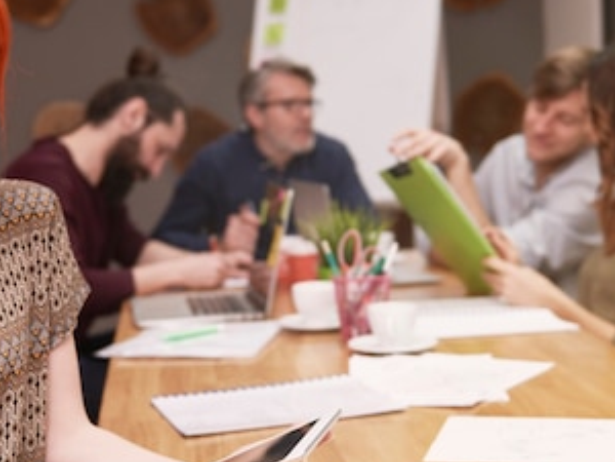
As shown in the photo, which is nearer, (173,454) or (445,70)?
(173,454)

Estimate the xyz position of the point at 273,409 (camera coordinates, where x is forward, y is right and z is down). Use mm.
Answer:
(1677, -43, 227)

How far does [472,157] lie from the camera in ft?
18.6

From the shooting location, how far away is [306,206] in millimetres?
3119

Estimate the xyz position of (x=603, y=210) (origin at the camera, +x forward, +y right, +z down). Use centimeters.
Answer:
(265, 59, -4)

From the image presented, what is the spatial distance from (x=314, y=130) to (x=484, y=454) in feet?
10.1

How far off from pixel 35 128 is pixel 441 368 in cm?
399

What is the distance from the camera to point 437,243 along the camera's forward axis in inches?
109

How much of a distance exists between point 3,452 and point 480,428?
56cm

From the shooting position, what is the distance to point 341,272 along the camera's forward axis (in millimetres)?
2345

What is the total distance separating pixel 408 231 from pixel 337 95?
2.53ft

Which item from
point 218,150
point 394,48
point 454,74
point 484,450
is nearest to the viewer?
point 484,450

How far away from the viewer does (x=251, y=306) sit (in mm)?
2589

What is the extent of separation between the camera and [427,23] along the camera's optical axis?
481 cm

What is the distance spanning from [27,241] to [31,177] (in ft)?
6.09

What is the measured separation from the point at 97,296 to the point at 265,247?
51 cm

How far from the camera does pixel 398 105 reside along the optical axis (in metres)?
4.78

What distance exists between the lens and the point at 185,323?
2.49 m

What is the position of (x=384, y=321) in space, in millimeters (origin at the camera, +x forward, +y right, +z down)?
(2062, 120, 141)

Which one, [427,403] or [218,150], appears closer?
[427,403]

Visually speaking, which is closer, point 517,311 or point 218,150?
point 517,311

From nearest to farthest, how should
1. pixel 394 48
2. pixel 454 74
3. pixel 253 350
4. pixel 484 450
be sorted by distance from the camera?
pixel 484 450 < pixel 253 350 < pixel 394 48 < pixel 454 74

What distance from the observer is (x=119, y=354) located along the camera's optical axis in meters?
2.16
